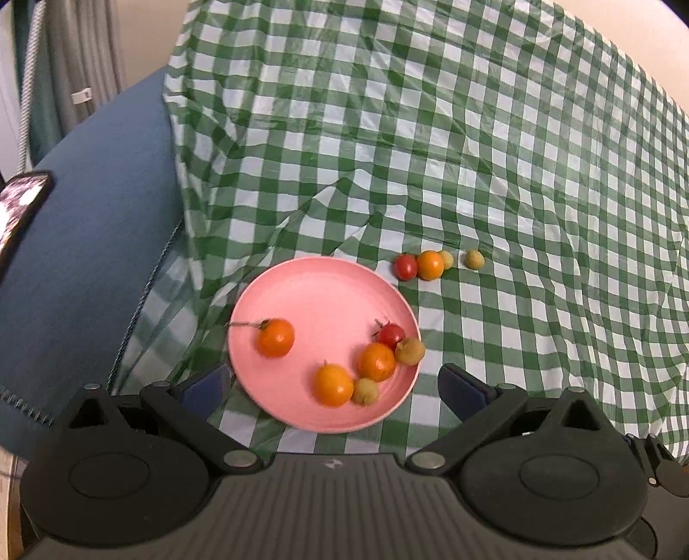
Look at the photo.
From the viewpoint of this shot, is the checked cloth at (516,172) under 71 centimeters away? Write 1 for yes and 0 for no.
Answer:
1
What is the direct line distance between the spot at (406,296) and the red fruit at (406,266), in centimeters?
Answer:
About 3.8 centimeters.
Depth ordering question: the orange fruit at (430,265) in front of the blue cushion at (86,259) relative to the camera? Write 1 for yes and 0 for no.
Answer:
0
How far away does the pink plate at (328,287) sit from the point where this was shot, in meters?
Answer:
About 0.370 meters.
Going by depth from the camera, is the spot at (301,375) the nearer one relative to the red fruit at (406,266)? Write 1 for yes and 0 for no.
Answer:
1
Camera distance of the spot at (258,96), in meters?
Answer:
About 0.437 meters.
